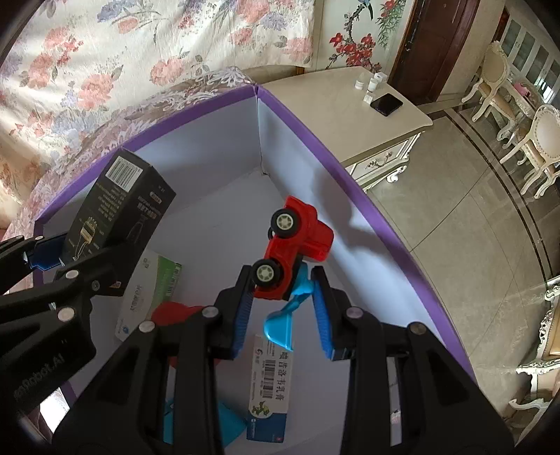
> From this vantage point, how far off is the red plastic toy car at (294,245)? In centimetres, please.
10.0 centimetres.
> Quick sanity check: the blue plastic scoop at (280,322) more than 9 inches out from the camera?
Nope.
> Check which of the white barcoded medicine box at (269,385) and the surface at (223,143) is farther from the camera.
The surface at (223,143).
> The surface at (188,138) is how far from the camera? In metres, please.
0.154 metres.
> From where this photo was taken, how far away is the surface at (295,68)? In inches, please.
28.2 inches.
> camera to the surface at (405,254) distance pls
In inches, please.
3.7 inches.
